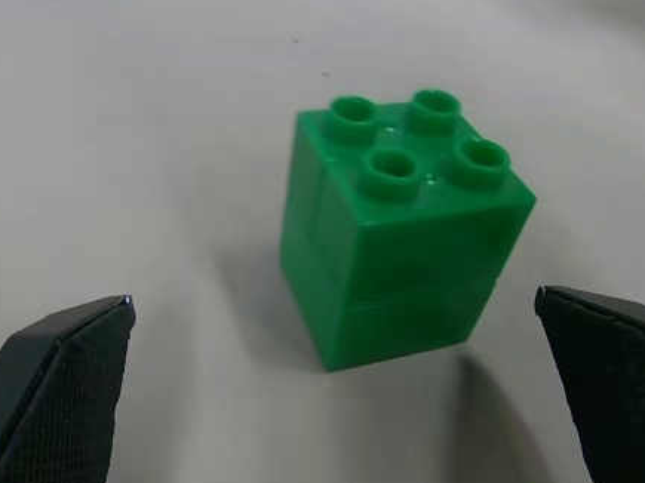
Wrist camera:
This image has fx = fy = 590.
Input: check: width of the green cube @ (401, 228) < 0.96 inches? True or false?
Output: False.
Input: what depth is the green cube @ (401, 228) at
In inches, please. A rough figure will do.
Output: Roughly 4 inches.
